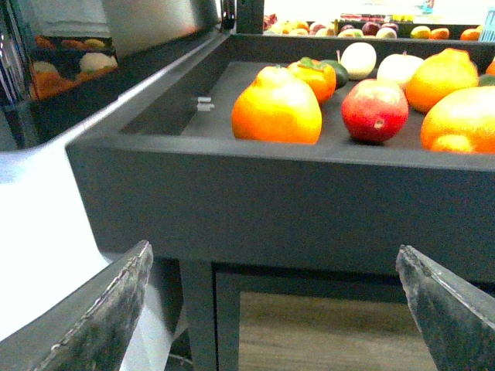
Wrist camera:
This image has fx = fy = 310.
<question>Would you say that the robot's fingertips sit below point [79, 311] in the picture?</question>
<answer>No.</answer>
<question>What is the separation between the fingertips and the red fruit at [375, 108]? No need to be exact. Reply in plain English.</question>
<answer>Distance from the claw tips to the red fruit at [375, 108] is estimated at 29 cm.</answer>
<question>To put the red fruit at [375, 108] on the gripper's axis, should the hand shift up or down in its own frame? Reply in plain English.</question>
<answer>For pointing at the red fruit at [375, 108], the required vertical shift in the end effector's frame is down.</answer>
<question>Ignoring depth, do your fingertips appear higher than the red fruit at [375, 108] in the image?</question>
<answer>No.</answer>
